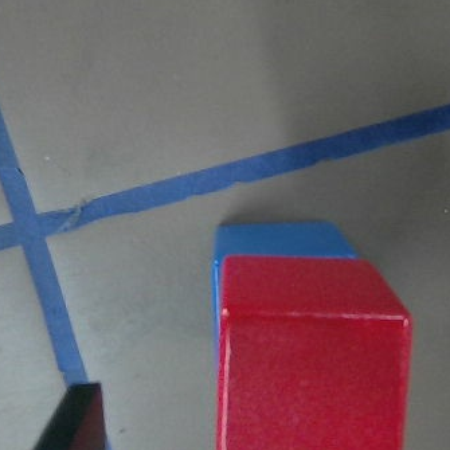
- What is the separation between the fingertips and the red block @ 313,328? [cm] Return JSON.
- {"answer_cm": 1.8}
